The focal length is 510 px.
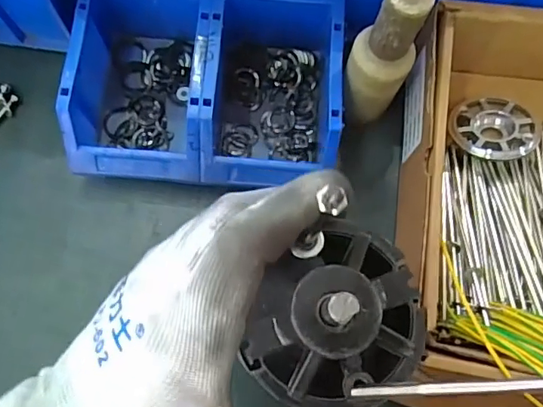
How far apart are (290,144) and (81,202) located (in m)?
0.192

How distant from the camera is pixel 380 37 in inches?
13.97

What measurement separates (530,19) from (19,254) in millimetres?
455

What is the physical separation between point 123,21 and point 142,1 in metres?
0.025

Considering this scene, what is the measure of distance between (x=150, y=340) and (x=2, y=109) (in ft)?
1.186

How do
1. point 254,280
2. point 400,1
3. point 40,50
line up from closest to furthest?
point 254,280 → point 400,1 → point 40,50

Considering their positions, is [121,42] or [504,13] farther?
[121,42]

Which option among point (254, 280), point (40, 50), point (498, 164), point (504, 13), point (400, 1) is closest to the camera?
point (254, 280)

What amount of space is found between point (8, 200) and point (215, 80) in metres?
0.213

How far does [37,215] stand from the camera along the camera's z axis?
447 mm

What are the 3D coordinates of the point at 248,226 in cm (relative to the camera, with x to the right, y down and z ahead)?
(-0.8, 0.8, 17.2)

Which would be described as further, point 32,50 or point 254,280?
point 32,50

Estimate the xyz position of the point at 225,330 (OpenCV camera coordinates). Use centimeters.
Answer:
(-1.6, 4.3, 17.4)

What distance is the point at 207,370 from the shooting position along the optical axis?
174 millimetres

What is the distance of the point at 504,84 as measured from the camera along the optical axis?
0.461 m

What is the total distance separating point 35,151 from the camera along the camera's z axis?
1.496 feet

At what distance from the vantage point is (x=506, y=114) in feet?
1.405

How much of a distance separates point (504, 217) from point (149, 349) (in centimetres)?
33.9

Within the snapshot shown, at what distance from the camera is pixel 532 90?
0.456m

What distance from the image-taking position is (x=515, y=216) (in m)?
0.419

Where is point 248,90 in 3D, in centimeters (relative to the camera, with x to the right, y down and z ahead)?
(-2.1, -10.2, 46.7)

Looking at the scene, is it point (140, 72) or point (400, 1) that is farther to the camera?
point (140, 72)

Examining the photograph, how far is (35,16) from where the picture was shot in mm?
435
